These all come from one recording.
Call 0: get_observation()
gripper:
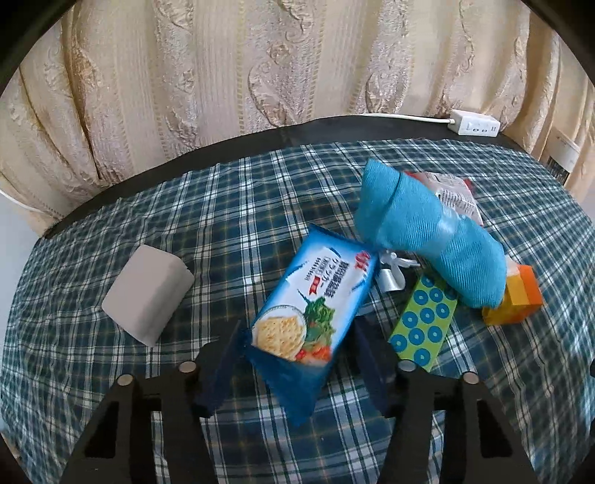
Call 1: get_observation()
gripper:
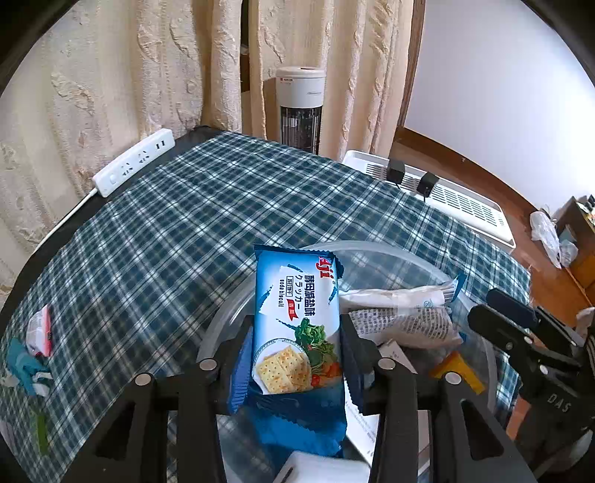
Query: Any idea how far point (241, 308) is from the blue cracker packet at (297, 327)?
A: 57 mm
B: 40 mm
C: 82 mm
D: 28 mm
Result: A: 57 mm
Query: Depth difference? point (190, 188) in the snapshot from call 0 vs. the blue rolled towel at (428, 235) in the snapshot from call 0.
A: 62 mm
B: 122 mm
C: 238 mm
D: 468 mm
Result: B: 122 mm
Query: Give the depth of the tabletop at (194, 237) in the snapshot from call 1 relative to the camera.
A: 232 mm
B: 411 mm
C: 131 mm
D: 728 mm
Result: A: 232 mm
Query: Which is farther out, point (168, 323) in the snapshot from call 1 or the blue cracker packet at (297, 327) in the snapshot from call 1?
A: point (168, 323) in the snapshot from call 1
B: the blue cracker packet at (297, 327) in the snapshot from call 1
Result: A: point (168, 323) in the snapshot from call 1
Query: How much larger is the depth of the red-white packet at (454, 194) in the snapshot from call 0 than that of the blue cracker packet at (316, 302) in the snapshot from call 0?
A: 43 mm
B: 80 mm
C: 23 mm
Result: A: 43 mm
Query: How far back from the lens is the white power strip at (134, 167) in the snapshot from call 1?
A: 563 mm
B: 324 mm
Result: B: 324 mm
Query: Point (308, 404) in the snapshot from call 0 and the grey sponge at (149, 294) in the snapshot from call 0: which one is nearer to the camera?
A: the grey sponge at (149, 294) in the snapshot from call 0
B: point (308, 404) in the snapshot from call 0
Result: B: point (308, 404) in the snapshot from call 0
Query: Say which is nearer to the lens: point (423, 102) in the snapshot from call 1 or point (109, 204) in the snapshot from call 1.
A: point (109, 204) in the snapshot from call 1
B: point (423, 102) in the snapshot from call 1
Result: A: point (109, 204) in the snapshot from call 1
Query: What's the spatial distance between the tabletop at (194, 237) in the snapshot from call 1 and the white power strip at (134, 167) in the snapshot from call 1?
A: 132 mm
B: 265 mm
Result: B: 265 mm
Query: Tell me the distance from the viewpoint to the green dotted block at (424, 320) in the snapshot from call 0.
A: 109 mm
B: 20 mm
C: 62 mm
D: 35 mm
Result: A: 109 mm
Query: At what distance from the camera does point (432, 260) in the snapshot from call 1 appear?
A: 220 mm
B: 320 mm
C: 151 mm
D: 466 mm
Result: A: 220 mm
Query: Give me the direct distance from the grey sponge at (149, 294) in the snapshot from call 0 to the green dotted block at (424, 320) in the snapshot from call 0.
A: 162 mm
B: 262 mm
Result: A: 162 mm
